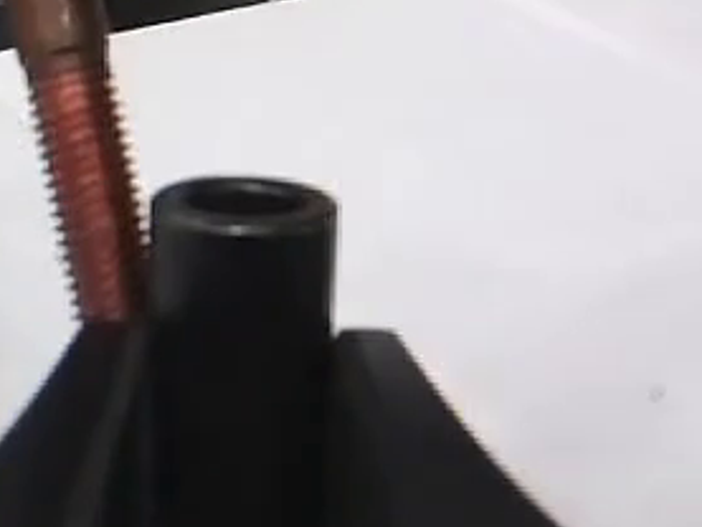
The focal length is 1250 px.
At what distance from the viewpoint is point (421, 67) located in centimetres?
70.4

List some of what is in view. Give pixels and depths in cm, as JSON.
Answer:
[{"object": "black sleeve", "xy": [239, 355], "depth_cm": 11.4}]

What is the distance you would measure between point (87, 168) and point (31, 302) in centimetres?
34.3

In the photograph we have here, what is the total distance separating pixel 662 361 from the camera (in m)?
0.501

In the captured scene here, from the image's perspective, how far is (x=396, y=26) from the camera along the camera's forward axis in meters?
0.750

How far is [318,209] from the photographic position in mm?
119

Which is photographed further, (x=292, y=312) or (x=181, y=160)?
(x=181, y=160)

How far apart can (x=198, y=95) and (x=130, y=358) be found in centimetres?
51.9

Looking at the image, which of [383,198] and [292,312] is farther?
[383,198]

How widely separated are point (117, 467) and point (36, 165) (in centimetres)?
44.7

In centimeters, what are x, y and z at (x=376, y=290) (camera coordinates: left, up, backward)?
(-1.0, -1.0, -50.1)

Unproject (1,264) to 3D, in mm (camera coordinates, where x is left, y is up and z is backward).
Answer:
(130, -1, -461)

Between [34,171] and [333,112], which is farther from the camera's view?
[333,112]

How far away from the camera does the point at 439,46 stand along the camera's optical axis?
735 millimetres

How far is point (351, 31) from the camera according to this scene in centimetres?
72.8

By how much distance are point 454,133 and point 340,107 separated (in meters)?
0.059

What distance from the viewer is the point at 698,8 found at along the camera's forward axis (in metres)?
0.764

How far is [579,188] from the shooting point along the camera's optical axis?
2.002ft
